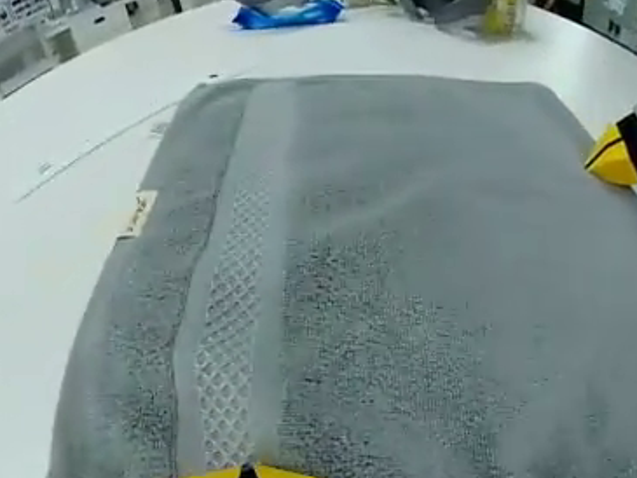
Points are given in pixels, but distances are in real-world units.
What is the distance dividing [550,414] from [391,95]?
10.53 inches

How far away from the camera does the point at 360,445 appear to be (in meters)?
0.108

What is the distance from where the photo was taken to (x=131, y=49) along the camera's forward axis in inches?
22.49

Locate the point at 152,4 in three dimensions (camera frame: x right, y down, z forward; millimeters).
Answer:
(-1487, -2433, 2883)

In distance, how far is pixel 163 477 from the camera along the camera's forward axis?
100 mm

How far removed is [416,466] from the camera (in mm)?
101

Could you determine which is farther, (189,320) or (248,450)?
(189,320)

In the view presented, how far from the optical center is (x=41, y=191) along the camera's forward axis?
0.248 m

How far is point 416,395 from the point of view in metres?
0.120

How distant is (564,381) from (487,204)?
0.104 meters

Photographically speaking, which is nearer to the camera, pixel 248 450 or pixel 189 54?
pixel 248 450

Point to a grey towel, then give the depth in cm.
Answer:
[416, 295], 15.1 cm

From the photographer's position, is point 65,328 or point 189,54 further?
point 189,54

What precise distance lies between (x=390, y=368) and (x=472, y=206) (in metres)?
0.107

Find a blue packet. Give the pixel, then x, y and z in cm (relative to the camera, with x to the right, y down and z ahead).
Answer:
[285,13], at (-3.8, -37.1, 52.1)

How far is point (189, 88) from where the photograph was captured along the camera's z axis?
35.6 centimetres

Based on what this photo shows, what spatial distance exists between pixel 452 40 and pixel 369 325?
51.3cm

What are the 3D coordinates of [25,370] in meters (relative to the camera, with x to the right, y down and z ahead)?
(-0.146, 0.061, 0.134)

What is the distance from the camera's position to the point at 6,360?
137 mm
